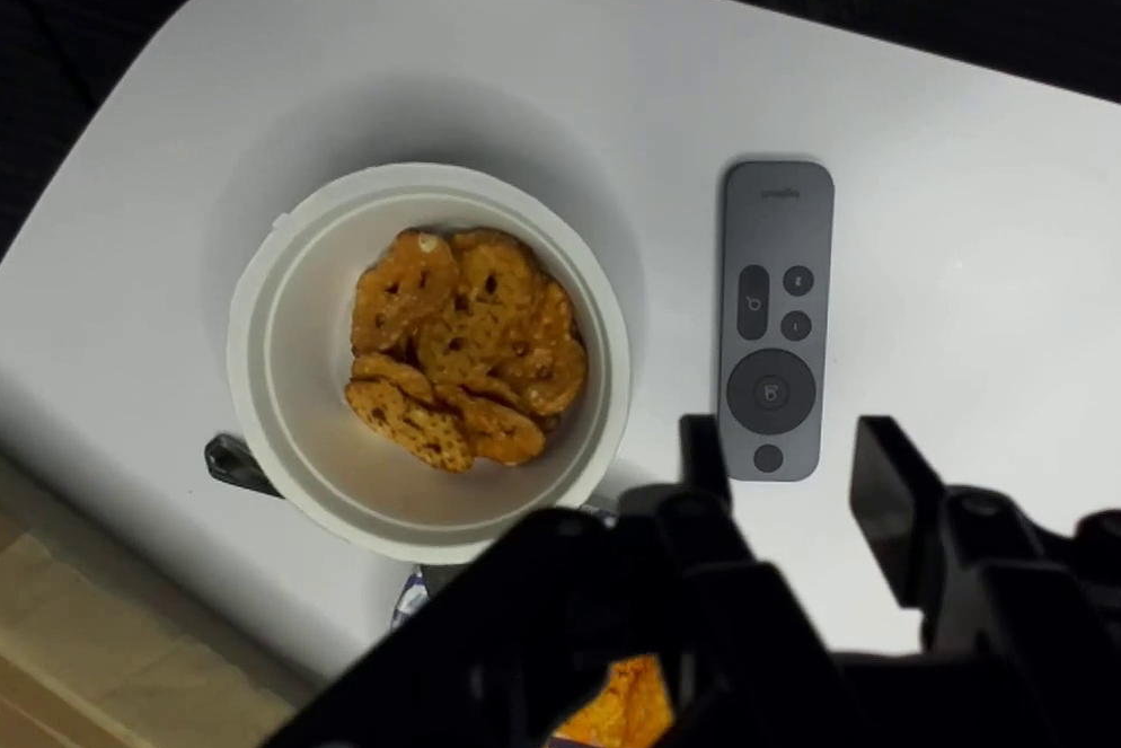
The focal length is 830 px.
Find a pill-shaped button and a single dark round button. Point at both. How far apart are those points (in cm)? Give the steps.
Pill-shaped button: pixel (752, 302), depth ≈ 36.1 cm
Single dark round button: pixel (769, 459), depth ≈ 37.5 cm
Offset across the image ≈ 7.1 cm
Depth offset = 37.5 − 36.1 = 1.4 cm
Straight-line distance = √(offset across the image² + depth offset²) = √(7.1² + 1.4²) = 7.2 cm
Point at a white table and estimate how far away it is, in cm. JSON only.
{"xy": [1091, 308], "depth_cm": 36.3}
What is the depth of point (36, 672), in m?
0.328
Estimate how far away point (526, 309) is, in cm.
32.4
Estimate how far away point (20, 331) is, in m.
0.378
